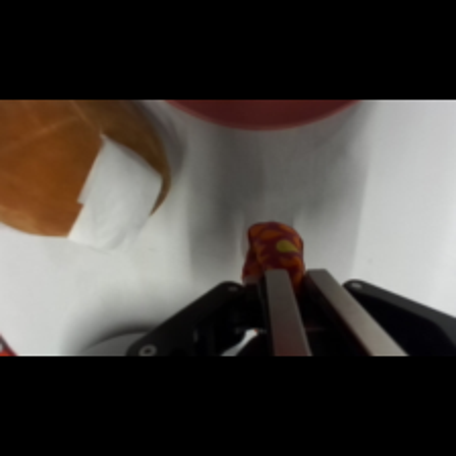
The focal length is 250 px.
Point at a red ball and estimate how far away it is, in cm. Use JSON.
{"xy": [273, 251], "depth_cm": 13.1}
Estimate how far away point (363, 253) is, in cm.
19.6
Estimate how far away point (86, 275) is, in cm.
19.6
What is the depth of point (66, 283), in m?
0.20
